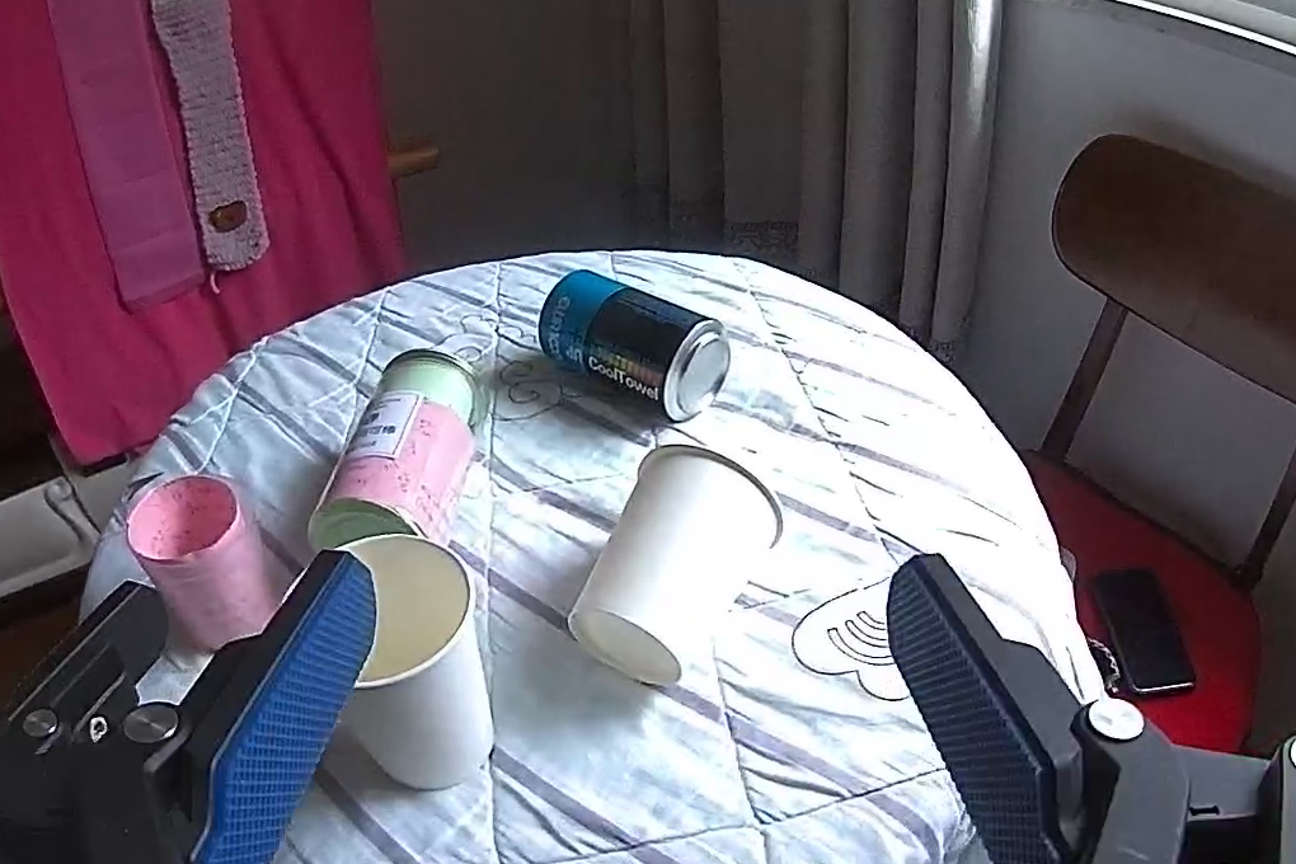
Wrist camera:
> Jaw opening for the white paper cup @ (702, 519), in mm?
56 mm
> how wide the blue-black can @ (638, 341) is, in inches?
2.3 in
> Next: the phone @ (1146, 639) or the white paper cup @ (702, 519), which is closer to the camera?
The white paper cup
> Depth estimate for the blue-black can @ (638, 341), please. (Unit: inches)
17.8 in
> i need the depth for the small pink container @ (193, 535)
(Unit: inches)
12.9 in
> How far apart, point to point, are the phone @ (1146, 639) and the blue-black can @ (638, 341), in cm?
54.9 cm
